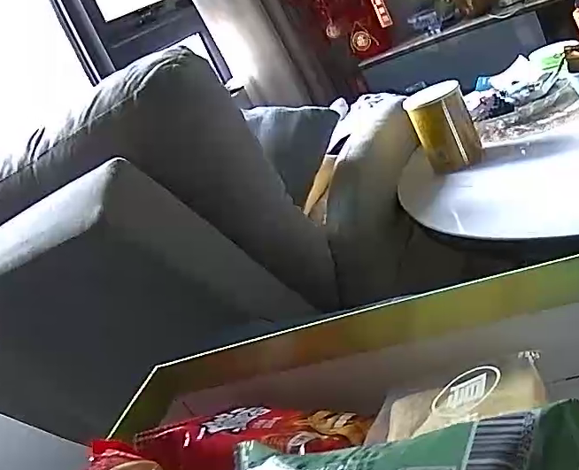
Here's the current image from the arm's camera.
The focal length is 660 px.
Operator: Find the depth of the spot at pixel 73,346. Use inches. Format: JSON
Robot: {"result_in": 28.0}
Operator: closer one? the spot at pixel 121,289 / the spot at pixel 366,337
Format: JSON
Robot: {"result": "spot at pixel 366,337"}
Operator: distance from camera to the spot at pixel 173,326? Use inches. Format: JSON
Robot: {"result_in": 26.2}
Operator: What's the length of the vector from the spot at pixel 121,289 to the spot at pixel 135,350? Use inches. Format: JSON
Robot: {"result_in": 5.0}
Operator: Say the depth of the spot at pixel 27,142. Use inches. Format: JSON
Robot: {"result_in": 27.2}
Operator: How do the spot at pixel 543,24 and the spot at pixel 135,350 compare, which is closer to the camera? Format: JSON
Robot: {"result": "spot at pixel 135,350"}
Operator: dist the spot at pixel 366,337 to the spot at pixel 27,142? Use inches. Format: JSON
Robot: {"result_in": 20.5}
